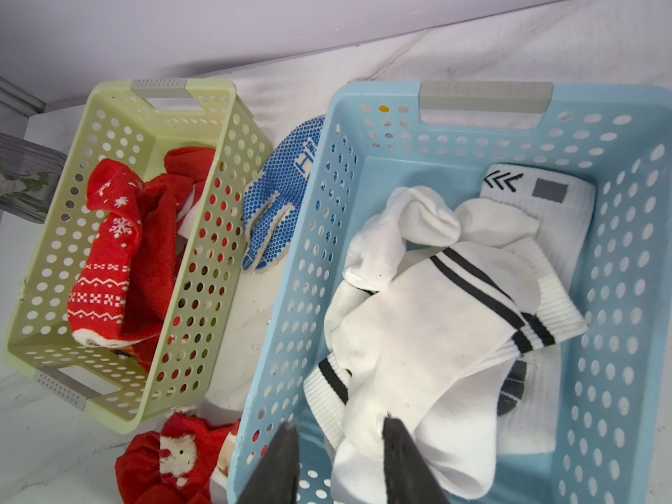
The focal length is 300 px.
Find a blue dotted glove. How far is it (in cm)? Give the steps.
Location: (275, 192)
Edges: (253, 269), (292, 131)
Apparent size = √((292 - 253)² + (269 - 131)²) = 143 px
Physical size ≈ 14.4 cm
Distance = focal length · physical size / apparent size = 300 · 14.4 / 143 = 30.2 cm
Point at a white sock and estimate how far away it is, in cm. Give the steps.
Location: (416, 218)
Edges: (343, 270), (444, 203)
Apparent size = √((444 - 343)² + (270 - 203)²) = 121 px
Physical size ≈ 9.5 cm
Distance = focal length · physical size / apparent size = 300 · 9.5 / 121 = 23.6 cm
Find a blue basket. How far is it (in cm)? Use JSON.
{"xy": [572, 492], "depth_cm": 18.3}
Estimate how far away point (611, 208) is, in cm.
20.7
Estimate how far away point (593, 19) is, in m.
0.264
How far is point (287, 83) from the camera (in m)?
0.360
